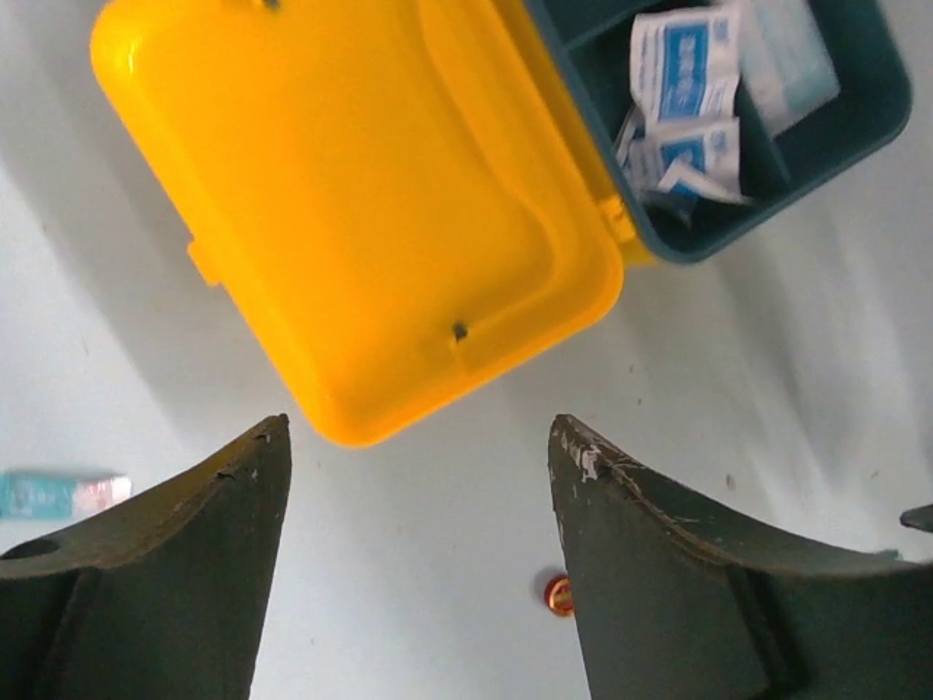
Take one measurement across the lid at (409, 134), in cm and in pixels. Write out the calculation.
True size ≈ 17.3 cm
Edges: (191, 250), (550, 60)
Apparent size = √((550 − 191)² + (250 − 60)²) = 406 px
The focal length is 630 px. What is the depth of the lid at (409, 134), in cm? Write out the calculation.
Distance = focal length × true size ÷ apparent size = 630 × 17.3 ÷ 406 = 26.8 cm
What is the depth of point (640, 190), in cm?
28.5
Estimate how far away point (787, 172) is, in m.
0.28
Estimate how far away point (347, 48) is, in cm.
28.0
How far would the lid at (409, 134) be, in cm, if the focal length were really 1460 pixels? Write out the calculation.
Distance = focal length × true size ÷ apparent size = 1460 × 17.3 ÷ 406 = 62.2 cm
